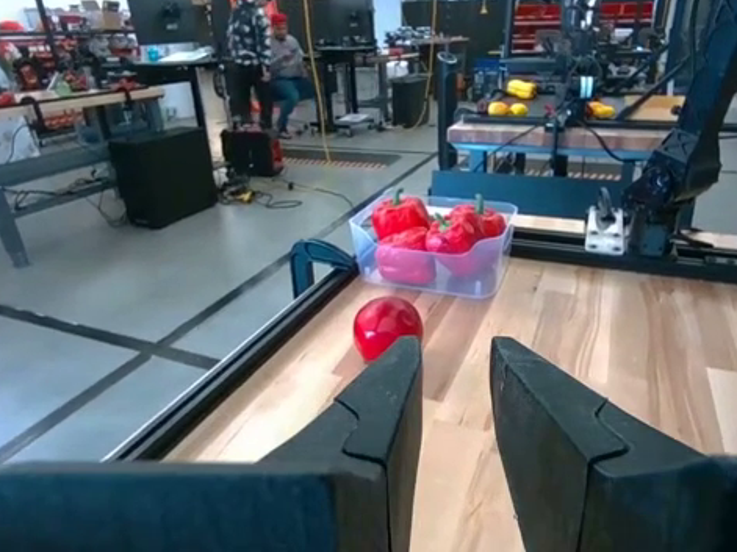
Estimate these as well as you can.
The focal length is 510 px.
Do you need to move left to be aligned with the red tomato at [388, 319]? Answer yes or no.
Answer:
Yes.
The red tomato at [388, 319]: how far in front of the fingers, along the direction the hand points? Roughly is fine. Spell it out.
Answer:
Thirty-four centimetres.
